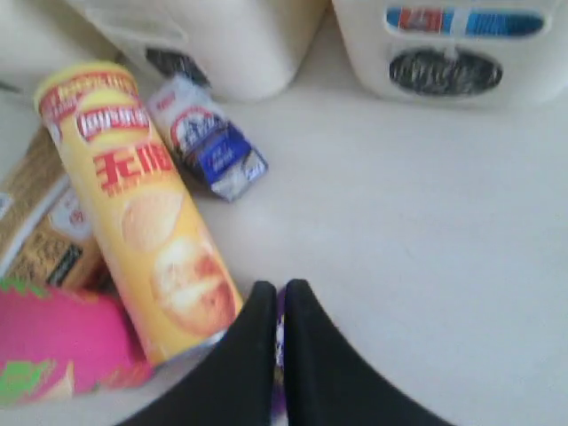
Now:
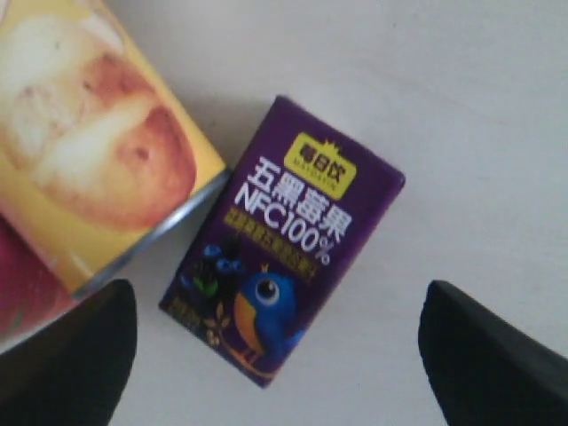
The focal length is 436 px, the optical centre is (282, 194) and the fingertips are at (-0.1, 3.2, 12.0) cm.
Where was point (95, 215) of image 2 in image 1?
[184, 326]
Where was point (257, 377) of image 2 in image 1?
out of view
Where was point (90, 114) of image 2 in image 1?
[194, 281]
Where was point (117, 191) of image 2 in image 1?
[197, 316]
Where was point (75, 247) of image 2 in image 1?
[166, 341]
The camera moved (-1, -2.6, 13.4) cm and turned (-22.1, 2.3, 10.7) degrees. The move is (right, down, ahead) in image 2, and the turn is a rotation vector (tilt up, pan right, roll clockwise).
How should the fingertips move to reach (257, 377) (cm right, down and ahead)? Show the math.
Same point in image 1: out of view, so can't triangulate
Estimated depth ≈ 15.4 cm
Right of the camera = (x − centre x) × depth ÷ focal length = (257 − 282) × 15.4 ÷ 436 = -0.9 cm
Down from the camera = (y − centre y) × depth ÷ focal length = (377 − 194) × 15.4 ÷ 436 = 6.5 cm
Offset = (right, down, depth) − fingertips = (-0.9, 6.5, 15.4) − (-0.1, 3.2, 12.0) = (-0.8, 3.3, 3.4) cm
Between the fingers? no
